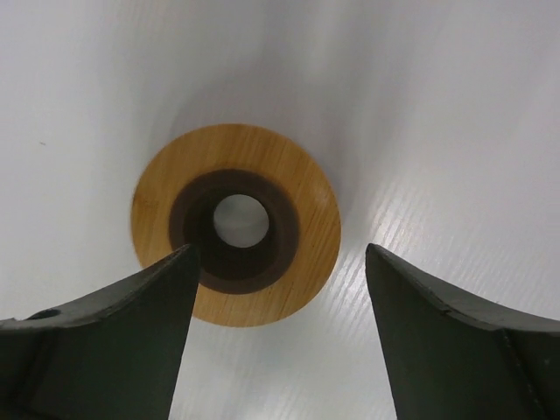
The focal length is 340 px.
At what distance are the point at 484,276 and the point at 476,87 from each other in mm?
97

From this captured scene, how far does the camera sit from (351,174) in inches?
6.83

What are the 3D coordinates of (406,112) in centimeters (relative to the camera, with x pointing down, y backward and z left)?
(-4.8, -16.5, -5.9)

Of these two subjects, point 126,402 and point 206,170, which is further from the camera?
point 206,170

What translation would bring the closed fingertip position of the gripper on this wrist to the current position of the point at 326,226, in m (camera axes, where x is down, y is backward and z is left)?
(-0.010, -0.010, -0.021)

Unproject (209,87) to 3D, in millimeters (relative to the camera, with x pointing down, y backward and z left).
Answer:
(-61, -168, 37)

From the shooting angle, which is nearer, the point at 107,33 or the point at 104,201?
the point at 107,33

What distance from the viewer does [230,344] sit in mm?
202

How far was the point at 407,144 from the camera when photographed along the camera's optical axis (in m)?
0.168

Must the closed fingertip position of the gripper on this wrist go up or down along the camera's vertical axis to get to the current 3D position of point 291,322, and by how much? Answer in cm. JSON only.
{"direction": "down", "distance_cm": 4.6}

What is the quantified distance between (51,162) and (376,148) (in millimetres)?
171

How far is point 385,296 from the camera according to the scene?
118 millimetres

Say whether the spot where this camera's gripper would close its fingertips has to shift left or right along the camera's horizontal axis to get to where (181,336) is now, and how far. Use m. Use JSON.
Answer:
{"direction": "left", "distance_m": 0.036}

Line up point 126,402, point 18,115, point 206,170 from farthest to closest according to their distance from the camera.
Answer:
1. point 18,115
2. point 206,170
3. point 126,402

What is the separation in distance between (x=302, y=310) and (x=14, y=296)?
0.172 metres

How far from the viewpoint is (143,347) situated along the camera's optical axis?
91 mm

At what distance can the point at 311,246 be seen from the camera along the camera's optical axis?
0.530ft

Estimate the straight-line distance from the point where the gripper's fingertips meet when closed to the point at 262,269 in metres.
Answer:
0.024

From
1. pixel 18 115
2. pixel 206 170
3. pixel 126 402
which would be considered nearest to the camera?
pixel 126 402

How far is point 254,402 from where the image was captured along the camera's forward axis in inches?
8.30

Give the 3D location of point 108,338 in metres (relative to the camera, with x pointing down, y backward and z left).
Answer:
(0.027, -0.072, 0.038)

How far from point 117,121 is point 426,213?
0.166m

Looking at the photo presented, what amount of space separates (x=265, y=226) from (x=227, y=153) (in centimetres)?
4.7

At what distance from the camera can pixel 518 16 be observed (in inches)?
5.99

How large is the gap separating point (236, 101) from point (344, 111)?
0.053 metres

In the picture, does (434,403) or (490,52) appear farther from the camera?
(490,52)

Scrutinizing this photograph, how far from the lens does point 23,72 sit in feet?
0.561
